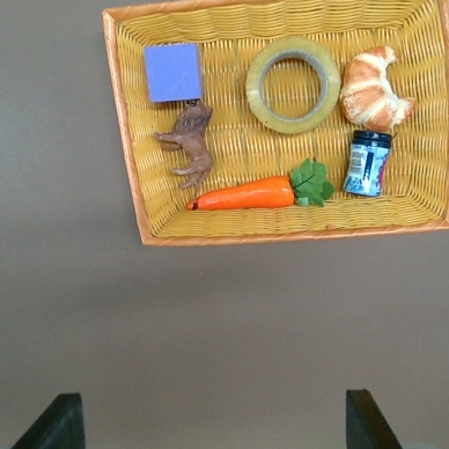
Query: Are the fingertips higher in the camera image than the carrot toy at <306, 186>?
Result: no
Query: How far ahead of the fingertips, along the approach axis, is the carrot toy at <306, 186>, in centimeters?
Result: 41.9 centimeters
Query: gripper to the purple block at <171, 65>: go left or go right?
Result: left
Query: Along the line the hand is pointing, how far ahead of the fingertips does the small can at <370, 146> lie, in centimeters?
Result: 39.5 centimeters
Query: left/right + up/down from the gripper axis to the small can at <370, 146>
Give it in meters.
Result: right by 0.167 meters / up by 0.123 meters
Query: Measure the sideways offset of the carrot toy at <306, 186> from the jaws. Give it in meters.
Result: right by 0.092 meters
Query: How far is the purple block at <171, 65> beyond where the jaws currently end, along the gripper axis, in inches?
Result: 14.8 inches
